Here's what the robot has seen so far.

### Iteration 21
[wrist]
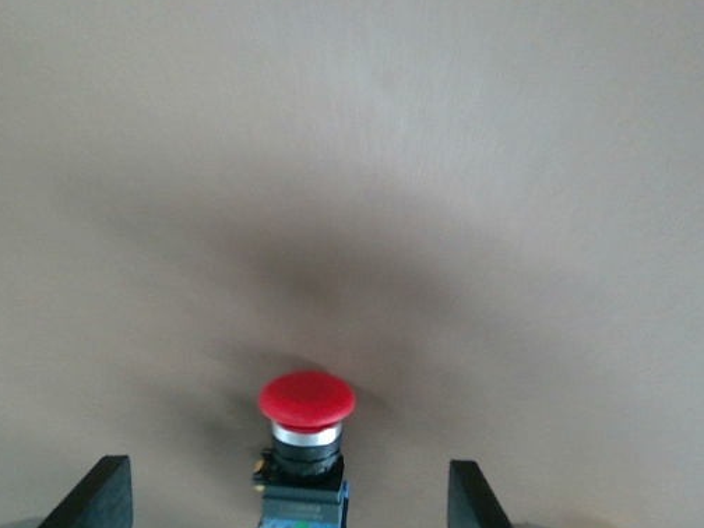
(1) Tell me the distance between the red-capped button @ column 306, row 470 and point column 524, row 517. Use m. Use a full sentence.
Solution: The vector from the red-capped button @ column 306, row 470 to point column 524, row 517 has a length of 0.106m.

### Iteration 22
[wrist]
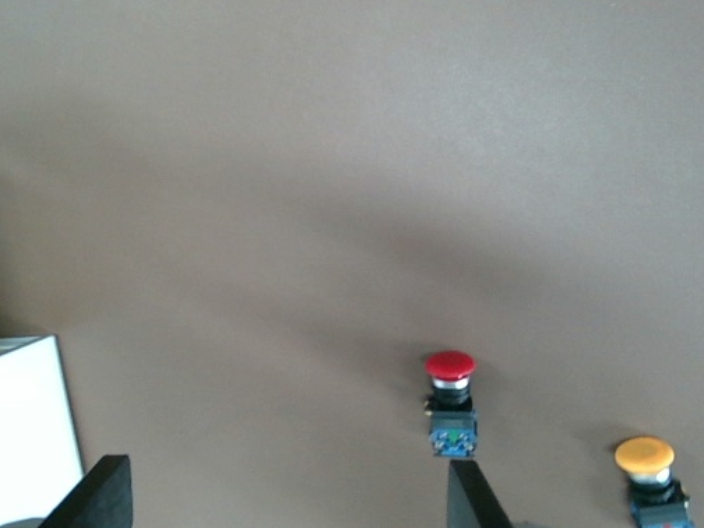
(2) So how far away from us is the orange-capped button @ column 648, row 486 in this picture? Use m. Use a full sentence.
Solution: From the lens, the orange-capped button @ column 648, row 486 is about 0.398m away.
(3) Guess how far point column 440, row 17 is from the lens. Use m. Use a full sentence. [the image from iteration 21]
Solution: The camera sees point column 440, row 17 at a depth of 0.207m.
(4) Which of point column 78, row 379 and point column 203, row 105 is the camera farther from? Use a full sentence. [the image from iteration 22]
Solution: For point column 78, row 379 versus point column 203, row 105, the deeper object is point column 78, row 379.
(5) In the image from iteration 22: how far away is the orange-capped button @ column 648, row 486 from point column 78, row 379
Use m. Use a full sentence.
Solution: The direct distance between point column 78, row 379 and the orange-capped button @ column 648, row 486 works out to 0.502m.
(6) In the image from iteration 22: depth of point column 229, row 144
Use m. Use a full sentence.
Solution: Measured from the camera, point column 229, row 144 is 0.442m away.
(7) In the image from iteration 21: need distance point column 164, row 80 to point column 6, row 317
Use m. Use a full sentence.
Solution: Point column 164, row 80 and point column 6, row 317 are 0.129m apart.
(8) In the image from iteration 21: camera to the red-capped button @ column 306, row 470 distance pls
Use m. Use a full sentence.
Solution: The scene depth at the red-capped button @ column 306, row 470 is 0.213m.
